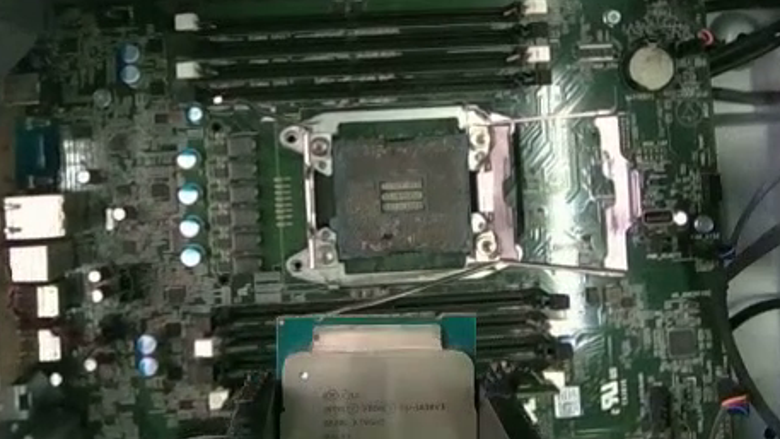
- Please work out how wide the socket at (393, 199) is. Use cm. Just the number.
= 9
- If you measured from the camera, would the cpu at (378, 436) or the motherboard at (133, 110) be closer?
= cpu
